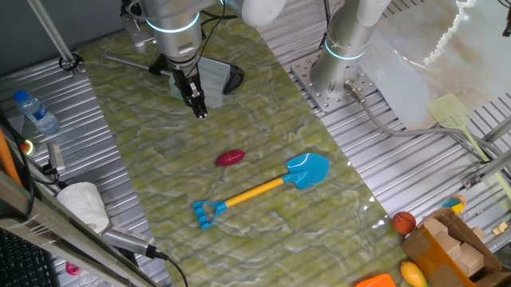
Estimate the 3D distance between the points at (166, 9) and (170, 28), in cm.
4.5
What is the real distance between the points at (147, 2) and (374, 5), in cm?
55.3
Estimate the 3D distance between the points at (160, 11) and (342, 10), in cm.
53.3
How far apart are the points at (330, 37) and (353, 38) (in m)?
0.077
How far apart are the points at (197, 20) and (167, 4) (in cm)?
10.0
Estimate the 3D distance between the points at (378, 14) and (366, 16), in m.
0.047
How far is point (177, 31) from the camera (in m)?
0.683
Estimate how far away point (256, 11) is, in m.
0.617
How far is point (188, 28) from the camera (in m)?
0.691
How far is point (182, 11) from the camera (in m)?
0.647
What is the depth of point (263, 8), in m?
0.619
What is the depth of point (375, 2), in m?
0.888
